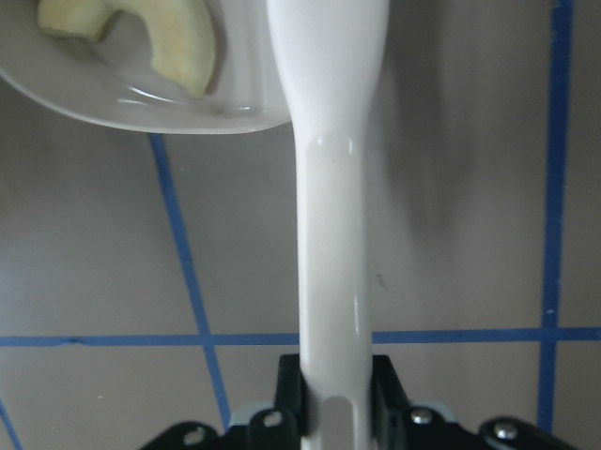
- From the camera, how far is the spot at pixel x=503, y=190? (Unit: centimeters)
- 25.0 centimeters.
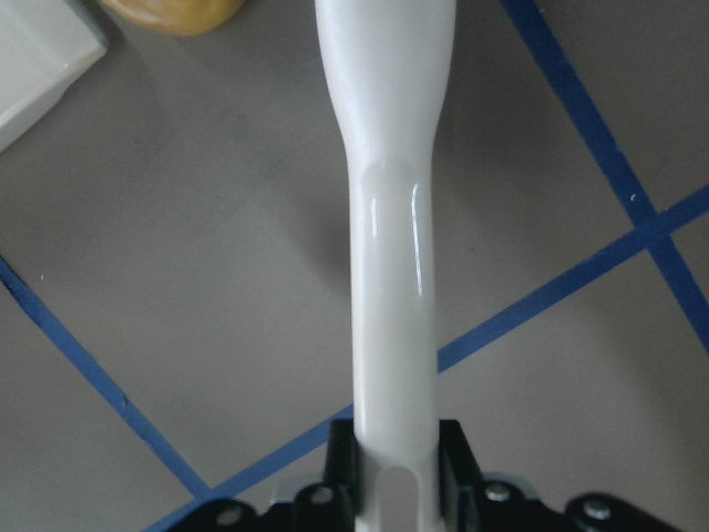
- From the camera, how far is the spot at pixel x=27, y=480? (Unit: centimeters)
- 25.6 centimeters.
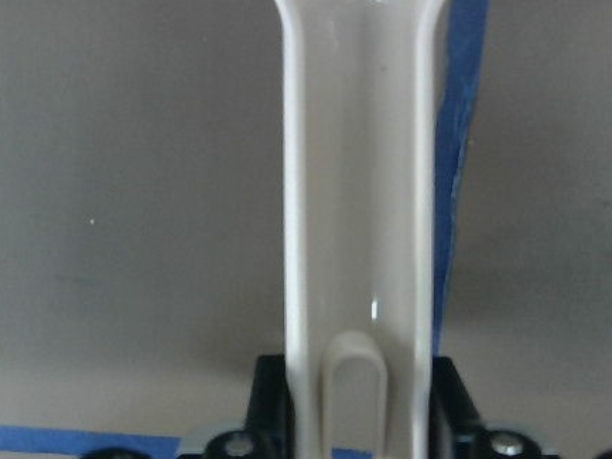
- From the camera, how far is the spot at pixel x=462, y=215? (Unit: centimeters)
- 20.0 centimeters.
